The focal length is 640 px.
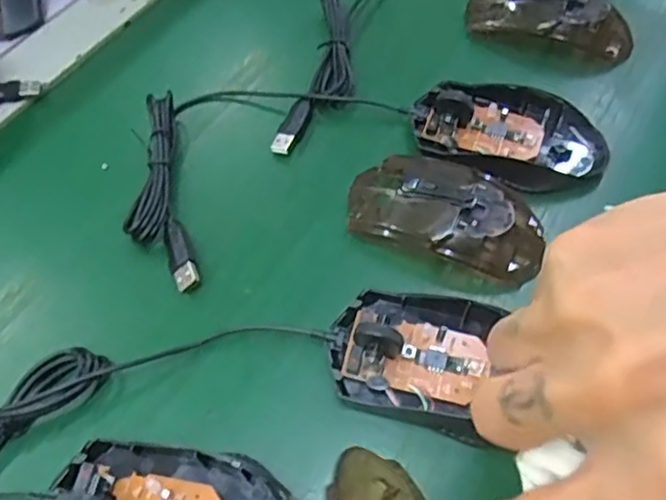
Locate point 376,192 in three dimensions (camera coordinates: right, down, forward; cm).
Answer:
(2.5, -3.2, 35.7)

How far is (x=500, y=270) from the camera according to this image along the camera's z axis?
33.7cm

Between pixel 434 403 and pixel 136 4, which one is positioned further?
pixel 136 4

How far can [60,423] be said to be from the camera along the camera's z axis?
316mm

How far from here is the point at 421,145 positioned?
384 millimetres

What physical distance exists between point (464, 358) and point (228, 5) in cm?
41.4

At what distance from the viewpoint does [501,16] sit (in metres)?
0.436

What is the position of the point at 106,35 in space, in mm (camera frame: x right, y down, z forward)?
(-166, -157, 469)

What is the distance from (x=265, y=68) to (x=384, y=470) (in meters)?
0.303

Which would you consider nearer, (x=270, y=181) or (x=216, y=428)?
(x=216, y=428)

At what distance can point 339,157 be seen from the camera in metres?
0.394

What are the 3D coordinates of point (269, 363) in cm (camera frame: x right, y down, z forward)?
(-3.2, 5.7, 32.3)

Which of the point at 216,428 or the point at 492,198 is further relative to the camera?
the point at 492,198

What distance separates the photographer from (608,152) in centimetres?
37.7

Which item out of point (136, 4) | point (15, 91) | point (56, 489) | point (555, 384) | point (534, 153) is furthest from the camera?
point (136, 4)

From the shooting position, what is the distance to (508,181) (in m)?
0.370

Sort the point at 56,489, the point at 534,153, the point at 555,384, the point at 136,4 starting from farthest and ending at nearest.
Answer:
the point at 136,4, the point at 534,153, the point at 56,489, the point at 555,384

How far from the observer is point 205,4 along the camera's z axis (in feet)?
1.830

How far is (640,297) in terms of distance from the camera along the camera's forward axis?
0.514ft

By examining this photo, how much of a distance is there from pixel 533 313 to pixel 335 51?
0.299m

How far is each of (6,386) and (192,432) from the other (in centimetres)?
9.9

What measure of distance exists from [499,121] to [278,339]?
0.628 feet

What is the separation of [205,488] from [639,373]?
20.4cm
